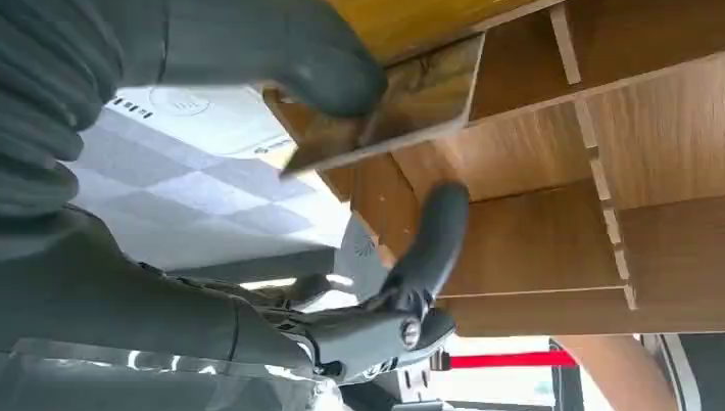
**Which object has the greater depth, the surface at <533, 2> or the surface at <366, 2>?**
surface at <366, 2>

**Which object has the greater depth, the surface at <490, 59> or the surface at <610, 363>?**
surface at <610, 363>

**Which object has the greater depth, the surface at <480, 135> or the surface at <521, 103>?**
surface at <480, 135>

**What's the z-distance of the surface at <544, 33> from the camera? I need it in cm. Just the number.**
14.5

